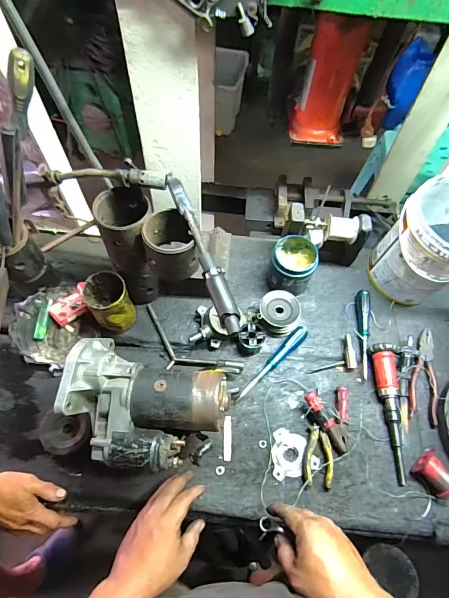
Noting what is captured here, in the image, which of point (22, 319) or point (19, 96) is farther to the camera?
point (22, 319)

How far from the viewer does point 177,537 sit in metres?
0.465

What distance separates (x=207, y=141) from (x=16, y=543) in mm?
1408

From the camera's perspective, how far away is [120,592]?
0.414 m

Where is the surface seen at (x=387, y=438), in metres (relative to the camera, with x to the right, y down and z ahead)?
(0.294, 0.252, 0.624)

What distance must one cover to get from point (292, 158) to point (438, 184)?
1823 mm

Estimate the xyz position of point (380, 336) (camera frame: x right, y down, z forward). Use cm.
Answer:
(32.5, 7.9, 73.4)

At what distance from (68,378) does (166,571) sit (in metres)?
0.277

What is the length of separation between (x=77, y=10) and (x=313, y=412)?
2.473 metres

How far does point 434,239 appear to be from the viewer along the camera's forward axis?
597mm

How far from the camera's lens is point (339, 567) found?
1.277 ft

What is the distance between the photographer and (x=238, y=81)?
2.186 meters

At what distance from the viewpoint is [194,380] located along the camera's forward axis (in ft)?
1.523

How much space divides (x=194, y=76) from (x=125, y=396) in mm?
576

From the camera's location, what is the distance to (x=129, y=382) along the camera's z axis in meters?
0.471

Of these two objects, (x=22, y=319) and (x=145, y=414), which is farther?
(x=22, y=319)

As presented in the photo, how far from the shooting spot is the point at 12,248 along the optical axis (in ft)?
1.962

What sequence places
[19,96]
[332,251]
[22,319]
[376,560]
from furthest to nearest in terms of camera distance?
1. [376,560]
2. [332,251]
3. [22,319]
4. [19,96]

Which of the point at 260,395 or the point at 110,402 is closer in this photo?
the point at 110,402

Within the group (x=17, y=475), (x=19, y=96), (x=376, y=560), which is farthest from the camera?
(x=376, y=560)

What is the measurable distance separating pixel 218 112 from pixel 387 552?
2.335 meters

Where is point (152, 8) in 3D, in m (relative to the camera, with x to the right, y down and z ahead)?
(-0.113, -0.452, 0.587)

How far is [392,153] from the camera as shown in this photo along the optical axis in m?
1.085
